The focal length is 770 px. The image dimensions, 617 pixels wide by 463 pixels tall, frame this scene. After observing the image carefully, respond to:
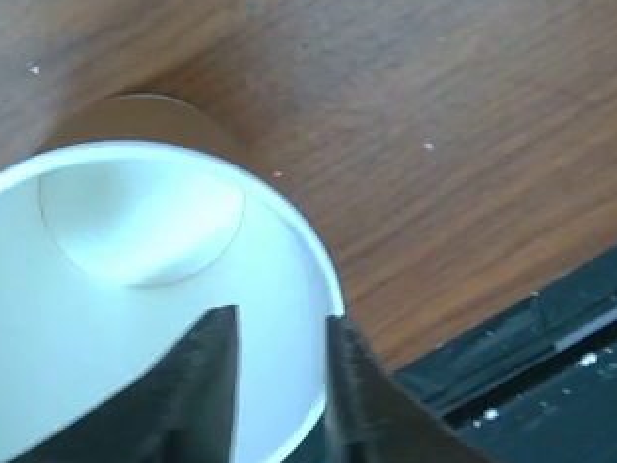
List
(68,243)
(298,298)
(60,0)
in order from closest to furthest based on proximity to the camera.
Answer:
(298,298) → (60,0) → (68,243)

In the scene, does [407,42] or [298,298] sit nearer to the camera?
[298,298]

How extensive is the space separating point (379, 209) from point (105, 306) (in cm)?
9.2

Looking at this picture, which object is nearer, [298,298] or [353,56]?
[298,298]

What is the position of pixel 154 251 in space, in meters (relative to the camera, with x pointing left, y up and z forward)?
(0.049, -0.006, 0.245)

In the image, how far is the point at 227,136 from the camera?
0.230m

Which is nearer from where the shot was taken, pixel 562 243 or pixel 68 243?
pixel 68 243

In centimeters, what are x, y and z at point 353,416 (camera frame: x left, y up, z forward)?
(-0.6, -2.3, 9.5)

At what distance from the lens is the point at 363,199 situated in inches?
9.91

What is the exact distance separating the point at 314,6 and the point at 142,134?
82 millimetres

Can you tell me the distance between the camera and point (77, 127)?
0.208 meters

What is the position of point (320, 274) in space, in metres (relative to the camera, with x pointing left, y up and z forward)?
(-0.002, -0.009, 0.158)

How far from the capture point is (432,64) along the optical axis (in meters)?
0.234

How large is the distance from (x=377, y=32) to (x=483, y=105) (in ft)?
0.139

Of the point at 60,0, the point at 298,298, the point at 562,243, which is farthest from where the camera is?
the point at 562,243

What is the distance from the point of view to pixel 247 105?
0.767ft

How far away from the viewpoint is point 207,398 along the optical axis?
0.115m

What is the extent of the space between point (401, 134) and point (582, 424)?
14.4cm

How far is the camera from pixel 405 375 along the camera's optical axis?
285mm

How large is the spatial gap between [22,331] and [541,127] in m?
0.167

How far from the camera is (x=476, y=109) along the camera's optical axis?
24.2cm

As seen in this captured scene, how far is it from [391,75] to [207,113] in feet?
0.188

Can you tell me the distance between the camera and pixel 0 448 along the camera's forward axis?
0.556 feet
